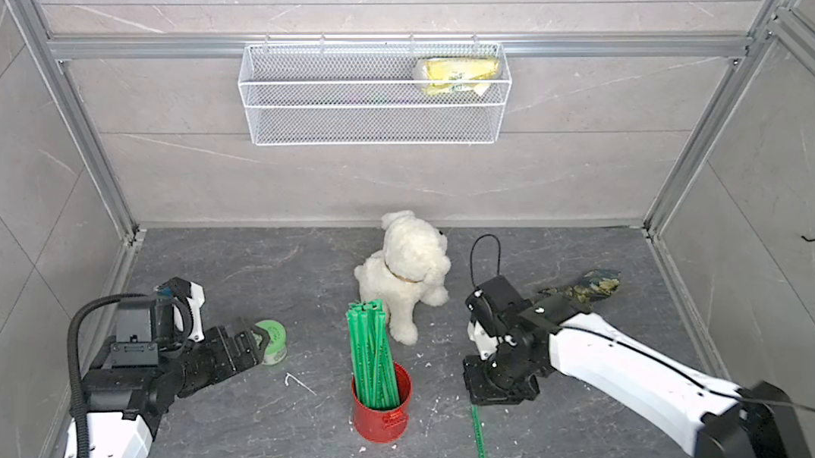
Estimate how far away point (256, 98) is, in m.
0.909
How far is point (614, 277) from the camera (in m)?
1.093
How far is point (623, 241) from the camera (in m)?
1.212
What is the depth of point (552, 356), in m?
0.622
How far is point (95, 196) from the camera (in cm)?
115.9
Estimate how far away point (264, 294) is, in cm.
111.8
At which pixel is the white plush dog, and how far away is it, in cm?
(410, 271), 94.5 cm
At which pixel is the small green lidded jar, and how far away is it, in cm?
(276, 344), 99.1 cm
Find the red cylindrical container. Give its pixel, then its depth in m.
(380, 425), 0.853 m
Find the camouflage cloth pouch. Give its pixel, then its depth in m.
(596, 285), 1.073 m
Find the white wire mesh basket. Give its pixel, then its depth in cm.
(449, 93), 90.9 cm
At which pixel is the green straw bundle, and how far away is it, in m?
(377, 381), 0.863 m
